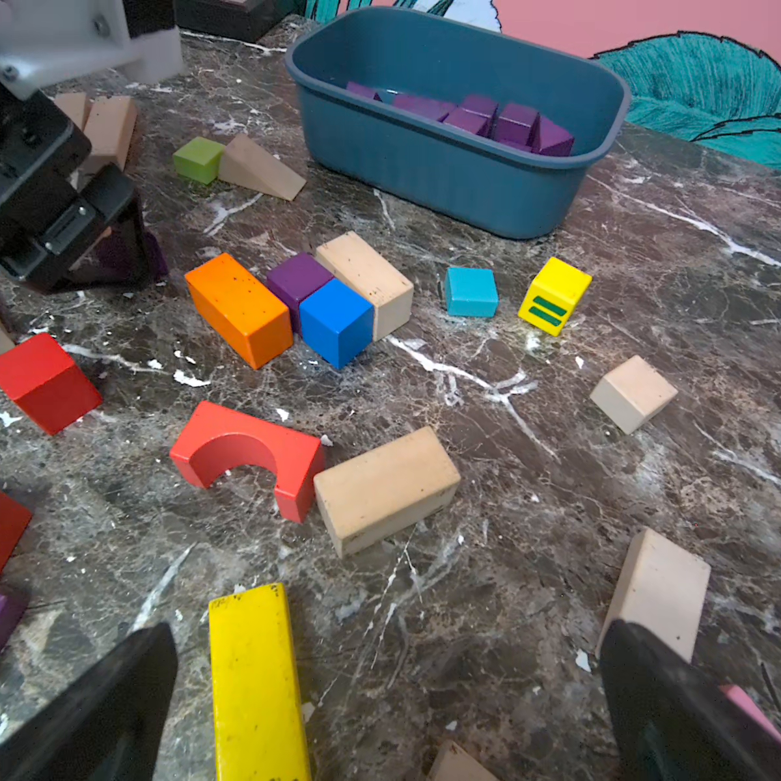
Judging by the image, how wide do you think the blue cube @ (336, 315) is? Tell me briefly.
The breadth of the blue cube @ (336, 315) is about 43mm.
What's the end-to-end length of the orange block @ (245, 313)? Use a full sentence.
The true length of the orange block @ (245, 313), not its pixel size, is 66mm.
Can you measure the blue cube @ (336, 315) to the yellow bar @ (258, 722)? Use a full sentence.
A string stretched from the blue cube @ (336, 315) to the yellow bar @ (258, 722) would measure 174mm.
Which one is farther, camera-wise: the yellow bar @ (258, 722) or the blue cube @ (336, 315)? Use a full sentence.
Seen from the camera, of the yellow bar @ (258, 722) and the blue cube @ (336, 315) the further one is the blue cube.
